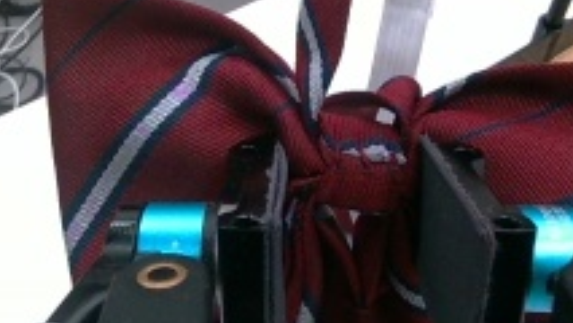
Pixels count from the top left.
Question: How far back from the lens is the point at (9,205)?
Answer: 27cm

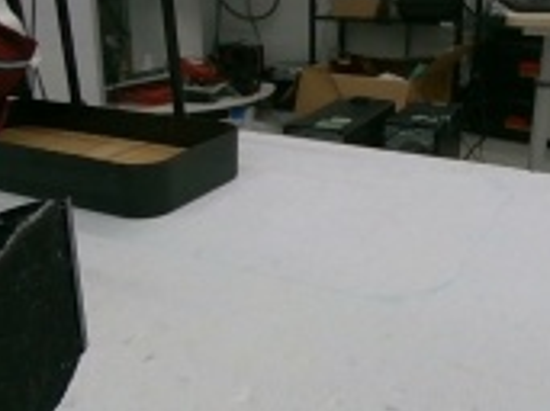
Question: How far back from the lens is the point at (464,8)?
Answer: 288cm

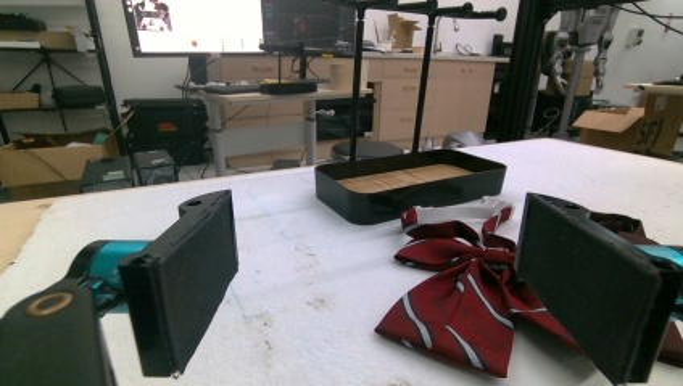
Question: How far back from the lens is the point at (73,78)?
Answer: 250cm

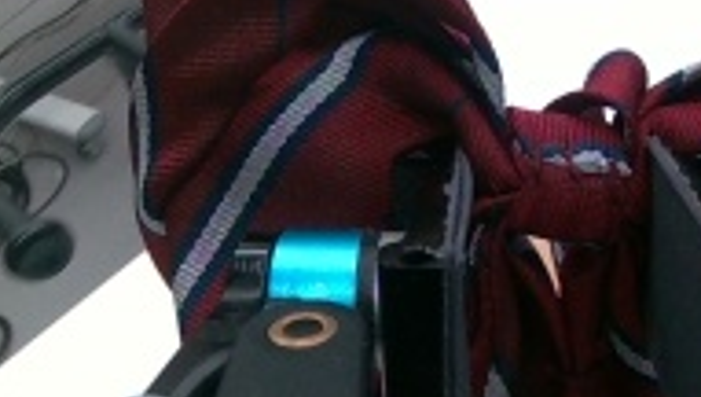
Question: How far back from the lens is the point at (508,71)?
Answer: 44cm

